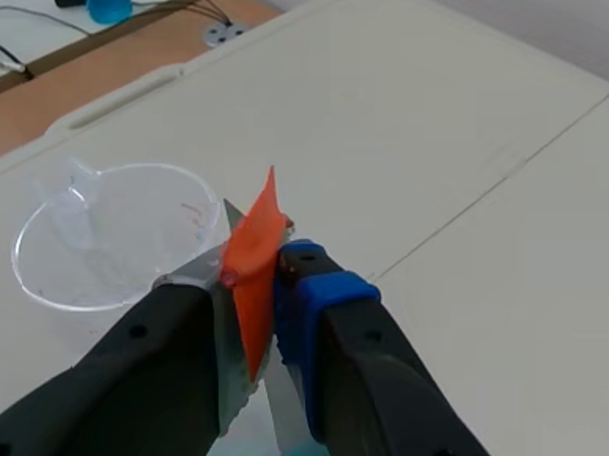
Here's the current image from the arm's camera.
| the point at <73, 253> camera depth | 0.32 m |
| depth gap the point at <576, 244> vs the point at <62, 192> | 0.05 m |
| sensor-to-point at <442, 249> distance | 0.37 m |
